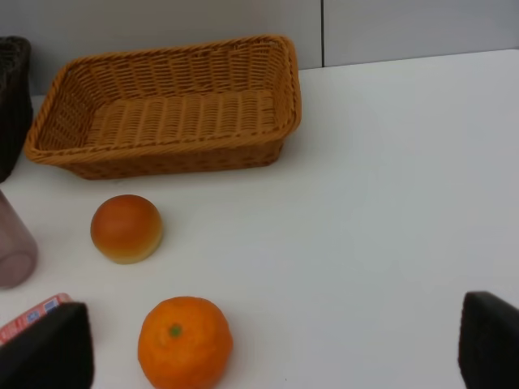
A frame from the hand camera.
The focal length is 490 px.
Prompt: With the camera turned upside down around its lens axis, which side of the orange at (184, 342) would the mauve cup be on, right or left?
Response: right

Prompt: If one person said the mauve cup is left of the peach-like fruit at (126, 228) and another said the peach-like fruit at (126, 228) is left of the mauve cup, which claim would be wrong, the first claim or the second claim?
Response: the second claim

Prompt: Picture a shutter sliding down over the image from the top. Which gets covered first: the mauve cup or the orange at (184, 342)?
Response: the mauve cup

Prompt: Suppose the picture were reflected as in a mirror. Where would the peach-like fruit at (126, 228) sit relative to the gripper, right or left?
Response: right

